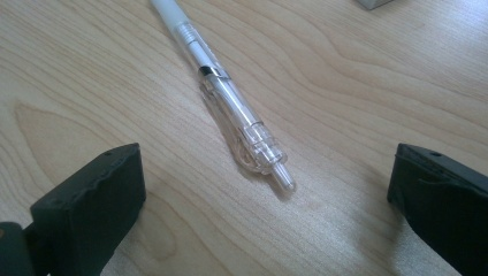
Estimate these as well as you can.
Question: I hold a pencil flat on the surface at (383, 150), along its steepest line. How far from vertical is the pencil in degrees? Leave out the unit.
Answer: 90

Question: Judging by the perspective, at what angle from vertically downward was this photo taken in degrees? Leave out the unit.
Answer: 27

